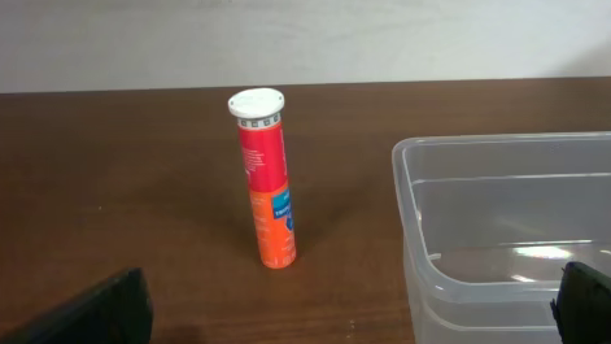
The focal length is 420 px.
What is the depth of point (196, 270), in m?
0.324
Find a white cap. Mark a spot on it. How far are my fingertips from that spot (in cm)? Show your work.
Where the fingertips would meet: pixel (353, 288), depth ≈ 9.5 cm
White cap: pixel (254, 104), depth ≈ 26.3 cm
Ahead = object depth - fingertip depth = 26.3 - 9.5 = 16.8 cm
Right of the fingertips ≈ -6.3 cm
Down from the fingertips ≈ -5.5 cm
Total distance = √(ahead² + right² + down²) = √(16.8² + (-6.3)² + (-5.5)²) = 18.8 cm
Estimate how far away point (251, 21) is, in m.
0.584
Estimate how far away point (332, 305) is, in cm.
29.6
